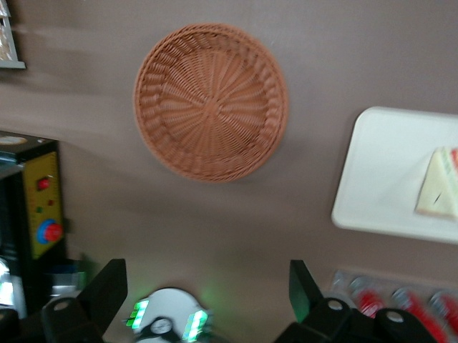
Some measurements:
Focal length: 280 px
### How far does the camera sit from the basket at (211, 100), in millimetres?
559 mm.

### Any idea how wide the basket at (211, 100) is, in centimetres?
29.0 cm.

